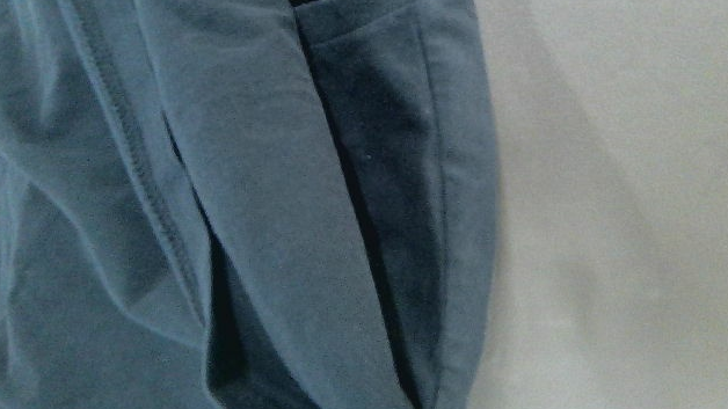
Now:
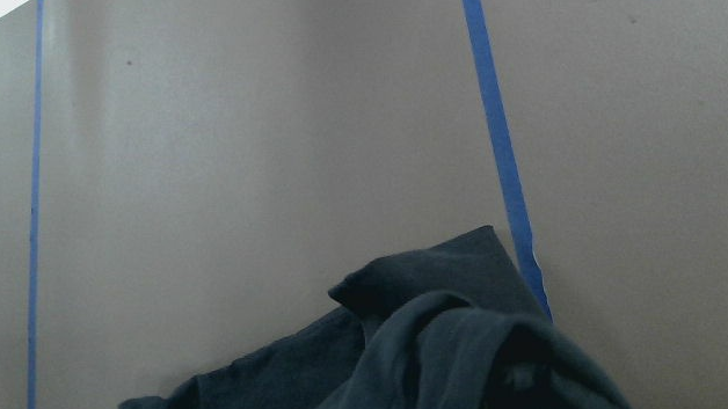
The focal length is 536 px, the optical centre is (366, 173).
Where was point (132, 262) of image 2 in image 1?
out of view
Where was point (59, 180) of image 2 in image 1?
out of view
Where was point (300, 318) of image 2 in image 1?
out of view
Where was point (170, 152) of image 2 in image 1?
out of view
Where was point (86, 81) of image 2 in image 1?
out of view
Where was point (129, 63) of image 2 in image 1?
out of view
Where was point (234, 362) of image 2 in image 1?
out of view
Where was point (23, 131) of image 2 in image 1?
out of view
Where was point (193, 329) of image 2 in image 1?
out of view
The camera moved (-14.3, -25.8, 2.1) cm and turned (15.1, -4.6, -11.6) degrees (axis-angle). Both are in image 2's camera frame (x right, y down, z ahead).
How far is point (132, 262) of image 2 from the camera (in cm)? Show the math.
Match in image 1: out of view, so can't triangulate
Estimated depth ~ 39.3 cm
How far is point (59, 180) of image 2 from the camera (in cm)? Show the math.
Match in image 1: out of view, so can't triangulate
Estimated depth ~ 44.9 cm
